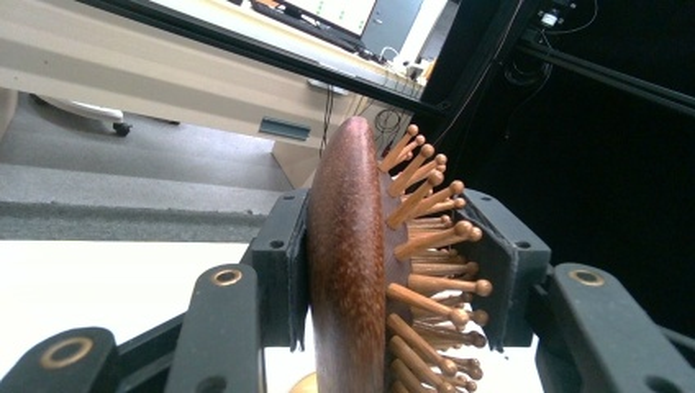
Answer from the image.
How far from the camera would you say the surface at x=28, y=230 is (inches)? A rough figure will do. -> The depth is 40 inches.
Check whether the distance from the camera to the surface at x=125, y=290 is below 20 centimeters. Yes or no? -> no
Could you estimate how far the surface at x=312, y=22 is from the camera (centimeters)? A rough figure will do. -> Around 154 centimeters.
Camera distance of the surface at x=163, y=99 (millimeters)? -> Approximately 1180 millimeters.
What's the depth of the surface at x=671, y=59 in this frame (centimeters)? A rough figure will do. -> Roughly 96 centimeters.
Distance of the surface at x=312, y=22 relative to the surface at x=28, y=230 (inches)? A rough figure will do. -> ~49 inches
